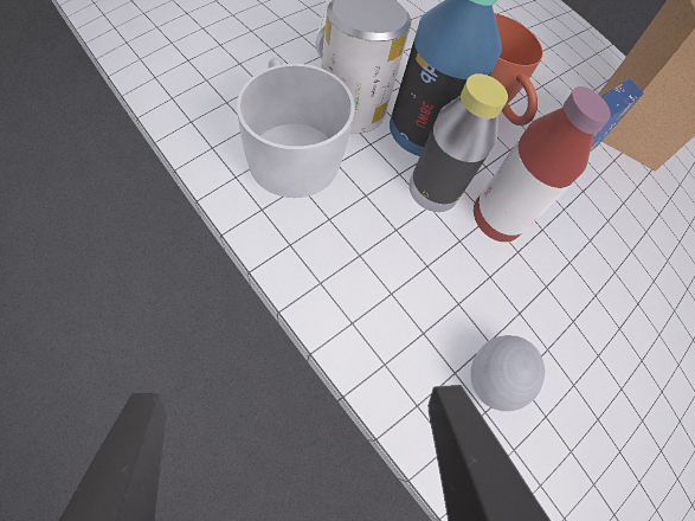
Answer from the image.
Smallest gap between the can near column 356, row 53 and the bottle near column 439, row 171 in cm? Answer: about 5.6 cm
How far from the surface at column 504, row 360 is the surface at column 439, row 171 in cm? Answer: about 14.9 cm
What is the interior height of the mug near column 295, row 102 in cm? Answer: about 7.2 cm
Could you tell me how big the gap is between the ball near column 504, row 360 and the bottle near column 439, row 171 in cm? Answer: about 12.1 cm
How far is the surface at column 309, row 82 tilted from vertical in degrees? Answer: about 1°
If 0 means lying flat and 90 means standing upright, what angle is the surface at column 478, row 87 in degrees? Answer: about 0°
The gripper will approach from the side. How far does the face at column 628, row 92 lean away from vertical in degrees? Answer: about 90°
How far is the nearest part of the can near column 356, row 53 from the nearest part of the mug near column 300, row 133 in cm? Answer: about 0.5 cm
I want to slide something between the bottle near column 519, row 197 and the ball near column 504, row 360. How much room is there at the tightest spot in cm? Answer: about 9.4 cm
